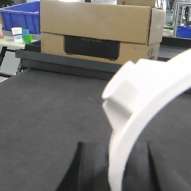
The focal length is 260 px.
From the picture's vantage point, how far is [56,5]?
3.382ft

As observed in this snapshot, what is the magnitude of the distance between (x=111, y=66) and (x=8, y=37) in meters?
1.15

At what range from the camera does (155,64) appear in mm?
98

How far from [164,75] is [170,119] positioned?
0.72m

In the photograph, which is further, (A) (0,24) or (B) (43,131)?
(A) (0,24)

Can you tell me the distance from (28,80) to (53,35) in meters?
0.21

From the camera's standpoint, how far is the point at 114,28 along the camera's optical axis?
3.179 ft

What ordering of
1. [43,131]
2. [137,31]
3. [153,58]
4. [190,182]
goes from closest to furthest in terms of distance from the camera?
[190,182]
[43,131]
[137,31]
[153,58]

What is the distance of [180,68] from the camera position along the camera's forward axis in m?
0.08

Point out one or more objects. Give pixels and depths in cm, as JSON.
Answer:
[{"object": "blue bin", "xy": [22, 16], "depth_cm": 177.4}]

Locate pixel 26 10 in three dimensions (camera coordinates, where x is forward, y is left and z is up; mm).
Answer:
(2021, 523, 644)

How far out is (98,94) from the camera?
931mm

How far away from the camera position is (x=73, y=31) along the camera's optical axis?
3.402 ft

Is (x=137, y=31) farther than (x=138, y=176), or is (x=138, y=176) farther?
(x=137, y=31)

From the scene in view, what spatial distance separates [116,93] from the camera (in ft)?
0.29

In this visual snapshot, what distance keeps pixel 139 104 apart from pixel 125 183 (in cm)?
2.6

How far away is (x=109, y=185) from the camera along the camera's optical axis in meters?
0.09

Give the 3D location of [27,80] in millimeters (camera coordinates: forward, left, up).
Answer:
(1056, 267, 58)
